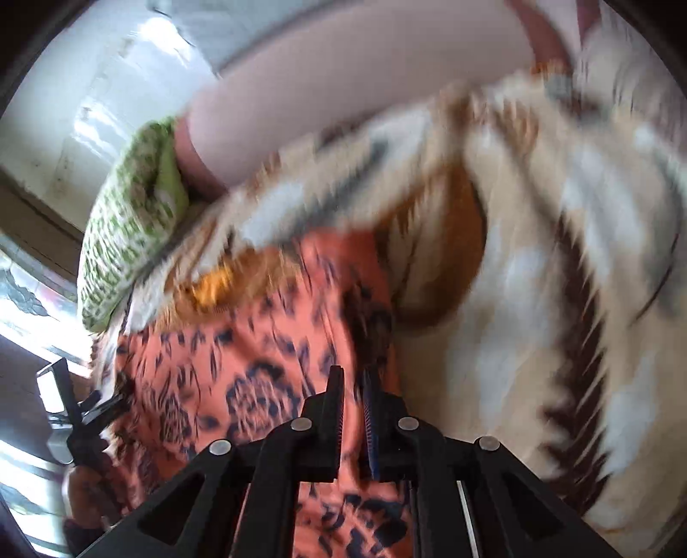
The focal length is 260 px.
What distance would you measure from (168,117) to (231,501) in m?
0.834

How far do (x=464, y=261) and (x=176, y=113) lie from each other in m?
0.843

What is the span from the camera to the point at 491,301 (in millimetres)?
152

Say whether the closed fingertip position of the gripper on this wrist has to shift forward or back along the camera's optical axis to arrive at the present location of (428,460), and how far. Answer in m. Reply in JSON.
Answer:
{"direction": "back", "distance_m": 0.069}

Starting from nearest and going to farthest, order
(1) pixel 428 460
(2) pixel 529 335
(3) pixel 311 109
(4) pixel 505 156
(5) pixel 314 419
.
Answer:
(1) pixel 428 460, (5) pixel 314 419, (2) pixel 529 335, (4) pixel 505 156, (3) pixel 311 109

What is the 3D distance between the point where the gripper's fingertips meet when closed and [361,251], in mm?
78

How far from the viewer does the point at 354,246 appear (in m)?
0.164

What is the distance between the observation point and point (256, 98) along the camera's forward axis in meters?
0.317

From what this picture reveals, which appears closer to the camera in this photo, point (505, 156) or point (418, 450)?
point (418, 450)

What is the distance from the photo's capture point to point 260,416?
17.8cm

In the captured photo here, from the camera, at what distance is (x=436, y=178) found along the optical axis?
0.206m

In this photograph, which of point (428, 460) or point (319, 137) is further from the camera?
point (319, 137)

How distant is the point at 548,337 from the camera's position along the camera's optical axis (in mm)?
122

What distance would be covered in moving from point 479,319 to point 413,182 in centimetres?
13.9

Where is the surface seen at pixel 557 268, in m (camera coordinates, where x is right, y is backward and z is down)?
(0.138, -0.132, -0.022)

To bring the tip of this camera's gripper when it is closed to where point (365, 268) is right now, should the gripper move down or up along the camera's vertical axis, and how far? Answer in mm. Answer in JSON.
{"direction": "up", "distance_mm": 57}

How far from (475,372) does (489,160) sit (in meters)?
0.184

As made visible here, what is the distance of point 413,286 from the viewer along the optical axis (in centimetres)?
18.4

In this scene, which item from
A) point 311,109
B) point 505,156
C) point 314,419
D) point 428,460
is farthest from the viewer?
point 311,109

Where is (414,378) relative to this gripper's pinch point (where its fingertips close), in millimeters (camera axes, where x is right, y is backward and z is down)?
(41, -28, 12)

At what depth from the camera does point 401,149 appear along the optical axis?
247 mm

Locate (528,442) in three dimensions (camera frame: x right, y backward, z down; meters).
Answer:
(0.099, -0.103, 0.078)

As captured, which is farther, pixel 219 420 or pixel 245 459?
pixel 219 420

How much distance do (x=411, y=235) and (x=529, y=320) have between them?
4.38 inches

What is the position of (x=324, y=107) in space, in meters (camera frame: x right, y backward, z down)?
(-0.037, -0.326, -0.302)

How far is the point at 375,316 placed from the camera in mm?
153

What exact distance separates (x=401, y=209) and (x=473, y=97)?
227mm
